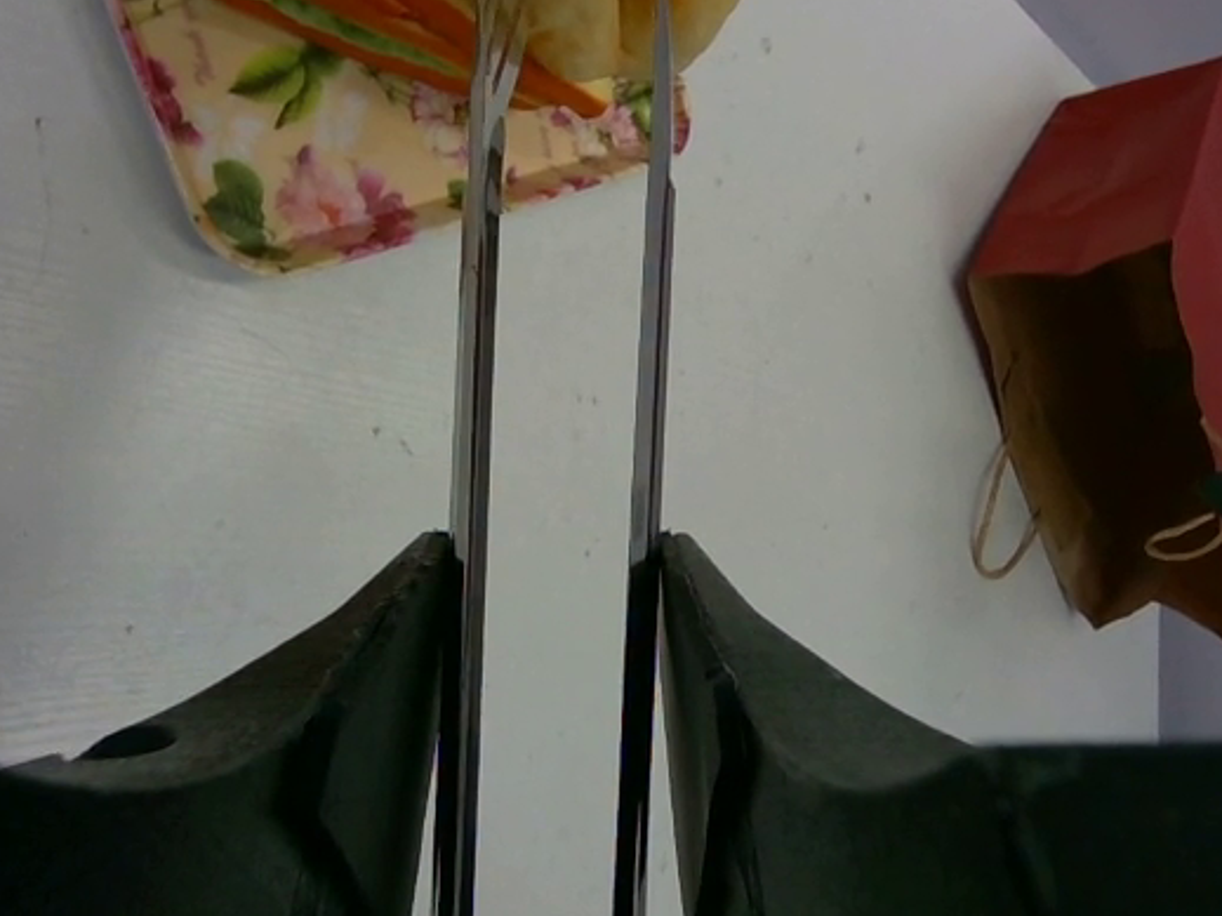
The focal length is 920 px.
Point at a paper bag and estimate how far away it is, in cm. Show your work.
Location: (1098, 417)
Opposite edges: (1083, 97), (1189, 616)
Span in the image = sqrt((1189 - 1083)^2 + (616 - 97)^2) = 530 px
Real span: about 38.1 cm
Distance = focal length * real span / span in the image = 920 * 38.1 / 530 = 66.1 cm
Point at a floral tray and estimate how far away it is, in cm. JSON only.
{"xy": [311, 158], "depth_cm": 27.7}
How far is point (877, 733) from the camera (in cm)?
6.9
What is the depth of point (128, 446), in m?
0.24
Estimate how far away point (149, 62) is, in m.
0.24
